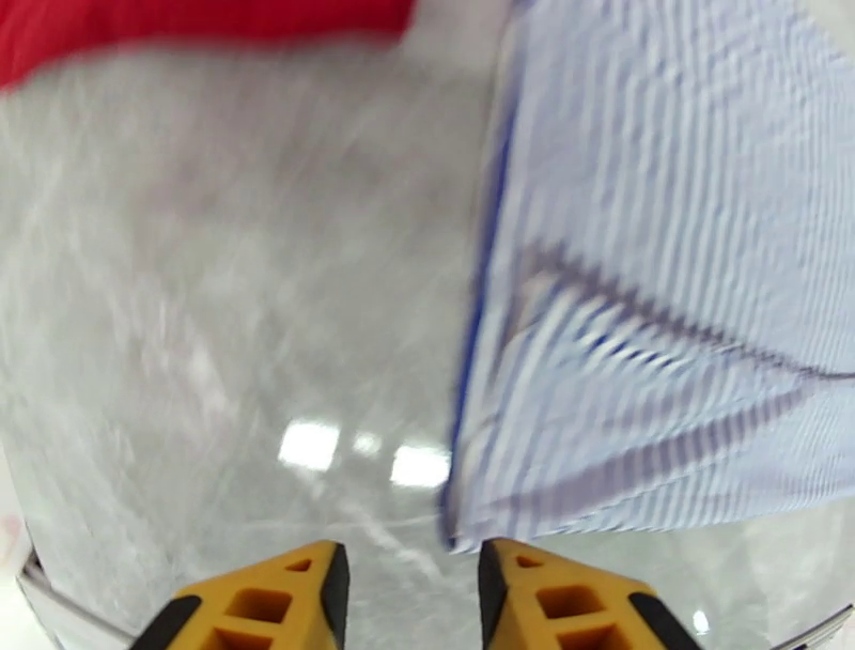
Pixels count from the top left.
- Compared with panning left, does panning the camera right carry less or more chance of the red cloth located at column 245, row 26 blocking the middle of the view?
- Less
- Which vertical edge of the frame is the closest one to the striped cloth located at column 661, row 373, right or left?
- Right
